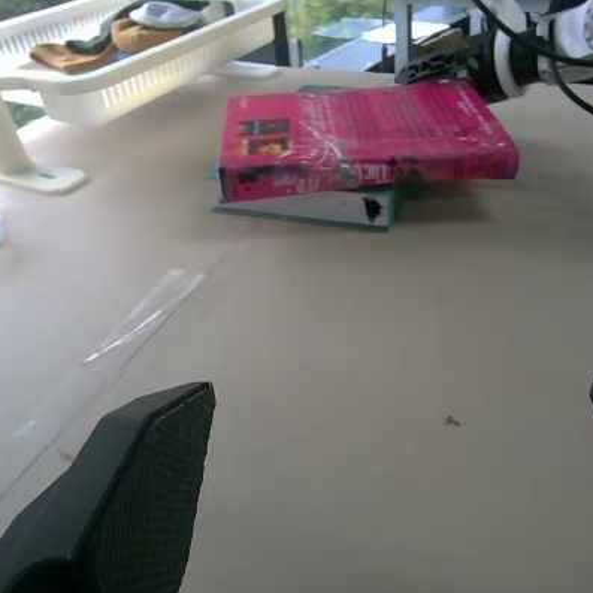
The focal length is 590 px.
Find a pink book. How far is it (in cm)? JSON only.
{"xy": [295, 144], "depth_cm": 43.8}
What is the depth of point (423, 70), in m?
0.534
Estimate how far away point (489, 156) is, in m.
0.422
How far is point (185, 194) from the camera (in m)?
0.515
